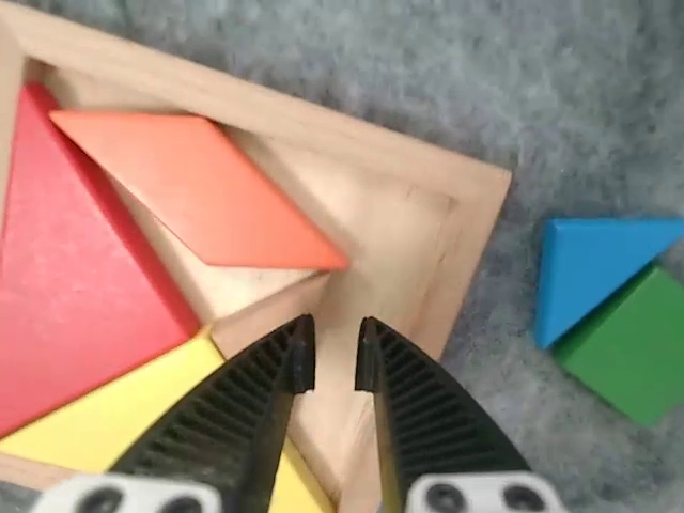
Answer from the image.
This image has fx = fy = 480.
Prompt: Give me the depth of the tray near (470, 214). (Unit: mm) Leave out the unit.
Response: 119

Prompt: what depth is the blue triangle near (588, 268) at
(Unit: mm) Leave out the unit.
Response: 125

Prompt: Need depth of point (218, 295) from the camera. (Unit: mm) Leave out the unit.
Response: 129

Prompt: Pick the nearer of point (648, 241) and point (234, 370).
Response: point (234, 370)

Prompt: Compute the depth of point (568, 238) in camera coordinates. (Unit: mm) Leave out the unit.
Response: 123

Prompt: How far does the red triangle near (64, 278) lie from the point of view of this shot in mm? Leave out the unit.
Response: 119

